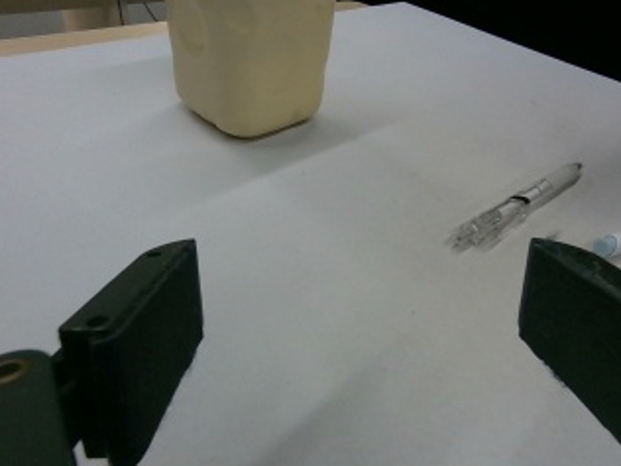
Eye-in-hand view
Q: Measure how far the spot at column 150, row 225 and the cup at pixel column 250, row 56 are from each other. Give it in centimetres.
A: 10.7 centimetres.
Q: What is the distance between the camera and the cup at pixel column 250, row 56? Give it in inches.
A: 9.3 inches.
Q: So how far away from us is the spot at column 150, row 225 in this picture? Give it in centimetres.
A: 21.6 centimetres.
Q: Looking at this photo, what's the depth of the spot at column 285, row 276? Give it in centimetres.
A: 20.0 centimetres.
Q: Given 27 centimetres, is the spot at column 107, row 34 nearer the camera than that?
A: No.
